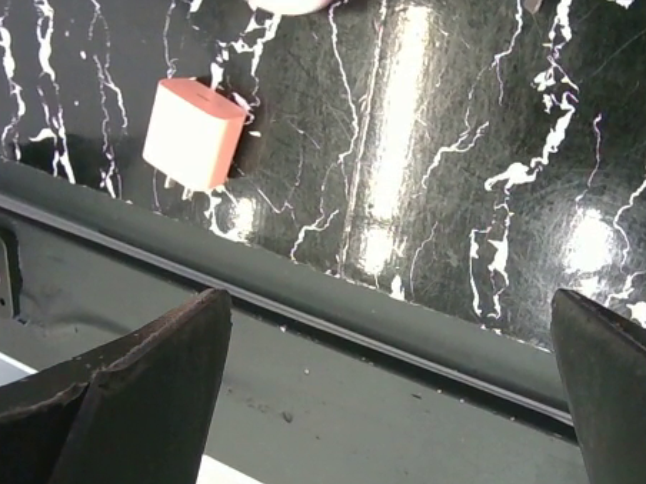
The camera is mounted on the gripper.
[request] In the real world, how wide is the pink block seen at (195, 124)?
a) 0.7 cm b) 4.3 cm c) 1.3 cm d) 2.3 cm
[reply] b)
